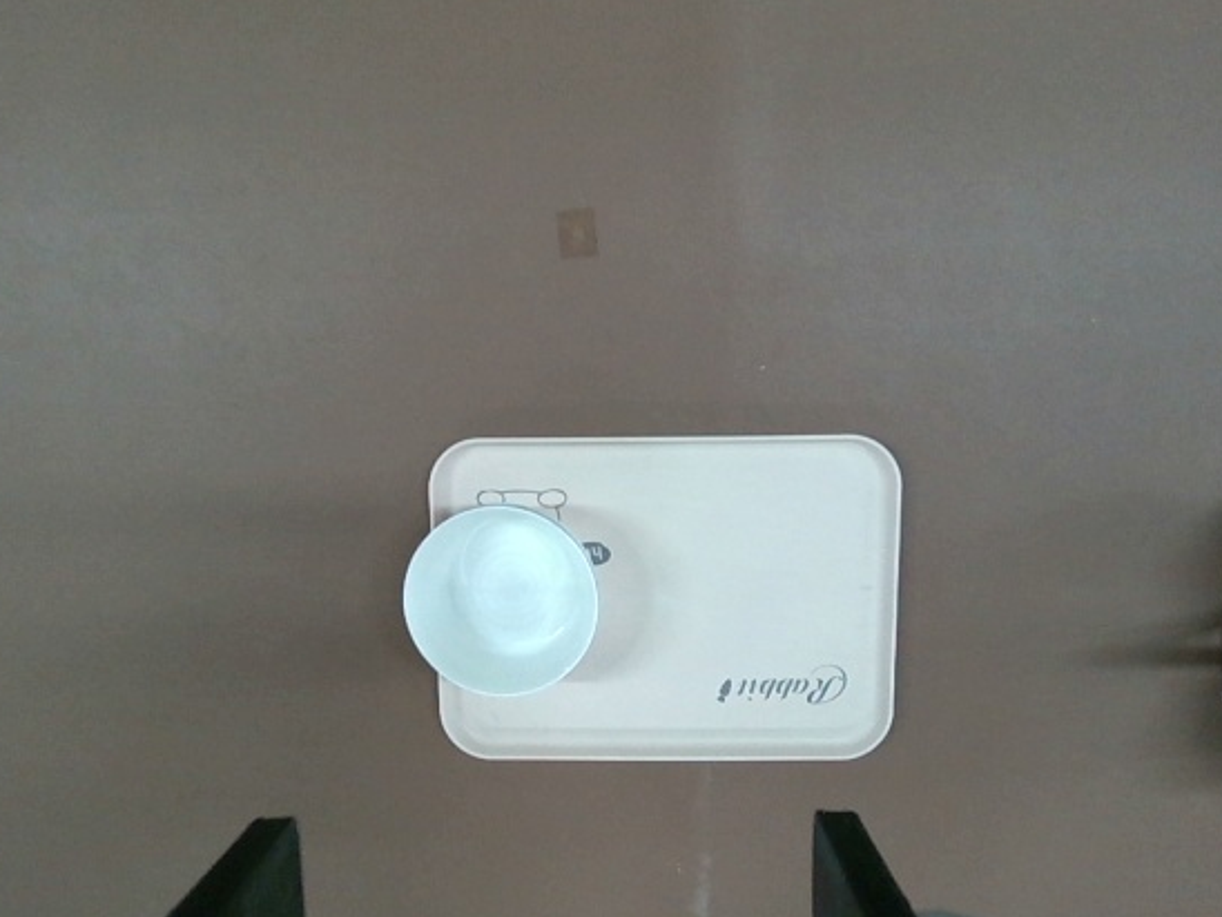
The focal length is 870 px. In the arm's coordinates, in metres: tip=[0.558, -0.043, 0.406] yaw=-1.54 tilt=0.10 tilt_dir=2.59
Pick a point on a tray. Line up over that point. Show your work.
Tray: pixel (739, 549)
Spot straight below the gripper: (633, 492)
Offset right in the image ≈ 0.069 m
Offset up in the image ≈ -0.039 m
Image right, in the arm's axes = (cos(yaw), sin(yaw)) = (cos(-1.54), sin(-1.54)) = (0.031, -1.000)
Image up, in the arm's axes = (-sin(yaw), cos(yaw)) = (1.000, 0.031)
Move = offset right · image right + offset up · image up = 0.069 · (0.031, -1.000) + (-0.039) · (1.000, 0.031) = (-0.037, -0.070) m
Goal = tip + move = (0.558, -0.043) + (-0.037, -0.070) = (0.521, -0.113) m
Length of the move = √((-0.037)² + (-0.070)²) = 0.079 m
Already lined up (within 0.02 m)? 0.079 ≥ 0.02, so no
